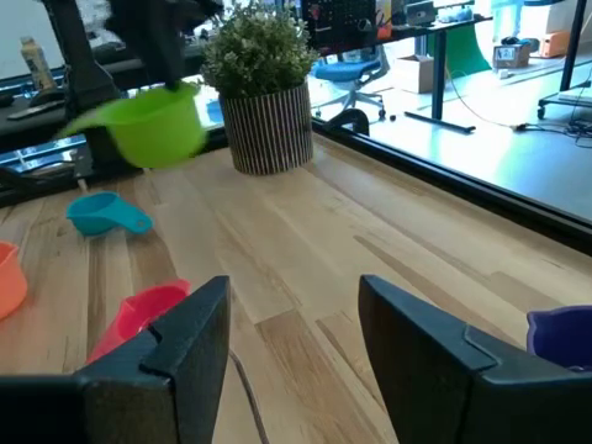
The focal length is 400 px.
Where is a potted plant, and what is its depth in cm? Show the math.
Position in the image: (260, 57)
Opposite edges: (219, 102), (309, 70)
Size in the image = √((309 − 219)² + (102 − 70)²) = 96 px
Physical size ≈ 13.2 cm
Distance = focal length × physical size / size in the image = 400 × 13.2 / 96 = 55.0 cm
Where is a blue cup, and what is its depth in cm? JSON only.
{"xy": [99, 211], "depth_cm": 49.2}
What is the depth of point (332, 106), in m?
3.55
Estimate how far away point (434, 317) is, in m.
0.08
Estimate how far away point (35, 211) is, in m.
0.61
